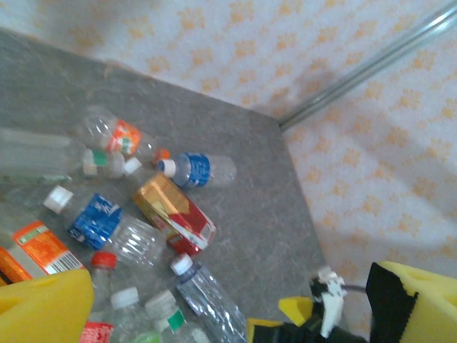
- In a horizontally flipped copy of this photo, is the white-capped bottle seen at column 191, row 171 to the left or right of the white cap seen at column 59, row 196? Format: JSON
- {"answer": "left"}
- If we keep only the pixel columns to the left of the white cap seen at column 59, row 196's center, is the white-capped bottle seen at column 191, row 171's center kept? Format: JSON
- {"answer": "no"}
